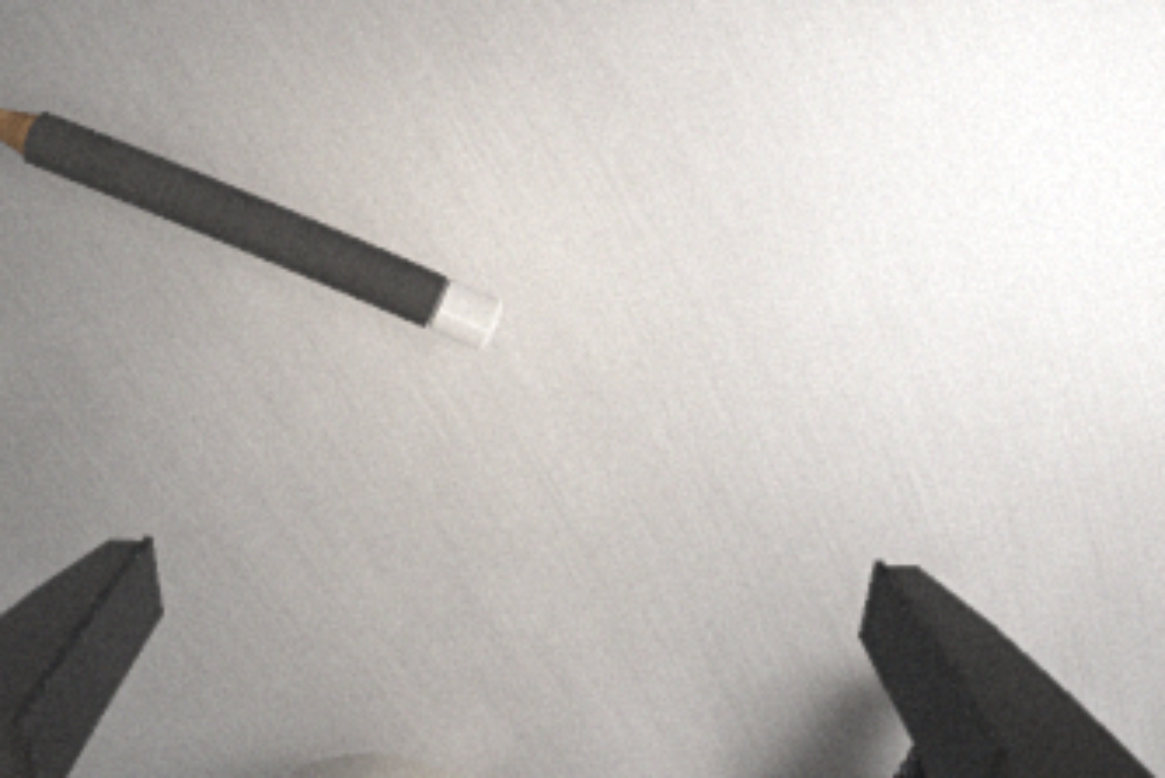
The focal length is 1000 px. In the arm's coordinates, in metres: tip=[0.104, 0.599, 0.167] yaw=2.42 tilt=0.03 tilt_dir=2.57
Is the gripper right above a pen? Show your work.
Pen: pixel (245, 221)
Going straight down, the gripper lands at: (503, 354)
Offset right in the image ≈ -0.049 m
Offset up in the image ≈ 0.029 m
Image right, in the arm's axes = (cos(yaw), sin(yaw)) = (cos(2.42), sin(2.42)) = (-0.751, 0.661)
Image up, in the arm's axes = (-sin(yaw), cos(yaw)) = (-0.661, -0.751)
Move = offset right · image right + offset up · image up = -0.049 · (-0.751, 0.661) + 0.029 · (-0.661, -0.751) = (0.018, -0.054) m
New position = tip + move = (0.104, 0.599) + (0.018, -0.054) = (0.122, 0.545) m
Distance to move = √(0.018² + (-0.054)²) = 0.057 m
Lined up (within 0.02 m)? 0.057 ≥ 0.02, so no
